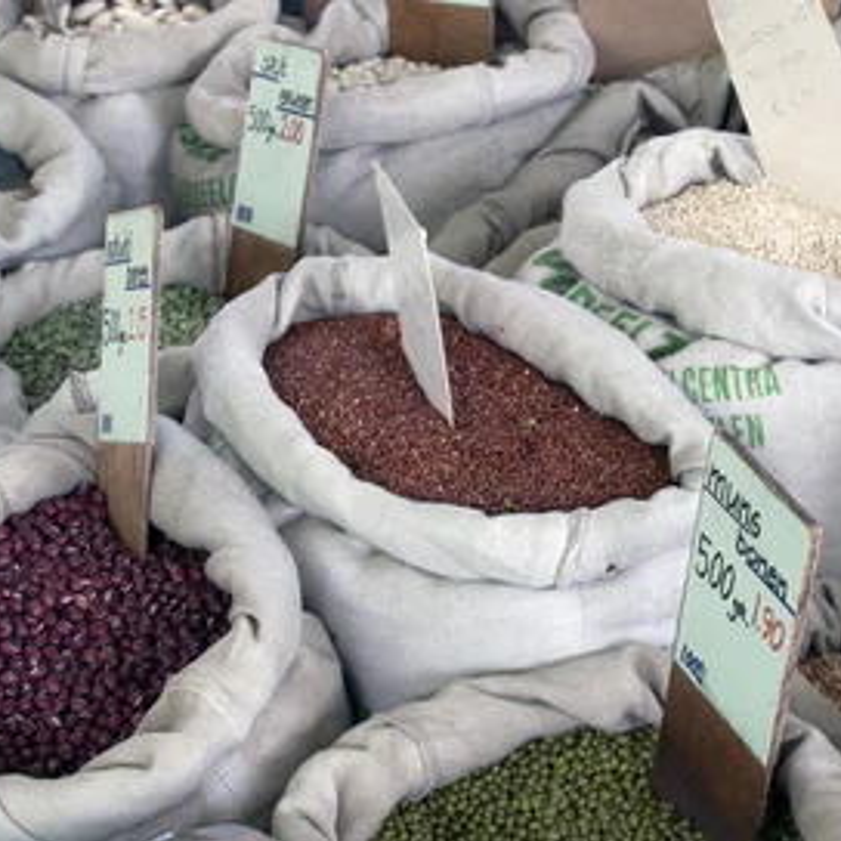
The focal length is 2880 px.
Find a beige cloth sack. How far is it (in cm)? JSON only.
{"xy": [456, 554], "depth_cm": 180.8}
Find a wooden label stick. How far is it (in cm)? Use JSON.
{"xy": [734, 653], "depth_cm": 167.8}
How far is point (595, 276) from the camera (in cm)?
207.5
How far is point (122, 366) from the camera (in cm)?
181.3
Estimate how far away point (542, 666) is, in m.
1.84
